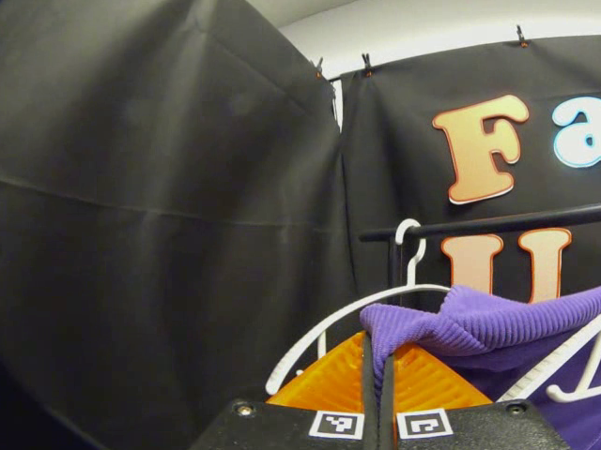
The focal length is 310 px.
### Depth estimate for the point at (238, 163), please. Answer in cm.
53.7 centimeters.

### For this image, determine the depth of the point at (143, 229). Answer in cm.
36.9 centimeters.

### Is the point at (271, 129) in front of the point at (353, 82), as seen from the camera? (Y/N)
Y.

